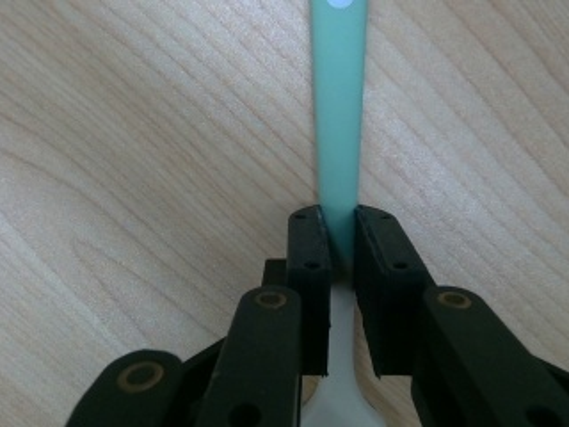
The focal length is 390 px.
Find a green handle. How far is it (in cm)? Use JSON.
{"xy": [338, 22], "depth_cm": 8.6}
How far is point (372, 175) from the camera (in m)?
0.106
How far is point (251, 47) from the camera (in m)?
0.102
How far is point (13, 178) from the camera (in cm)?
10.5
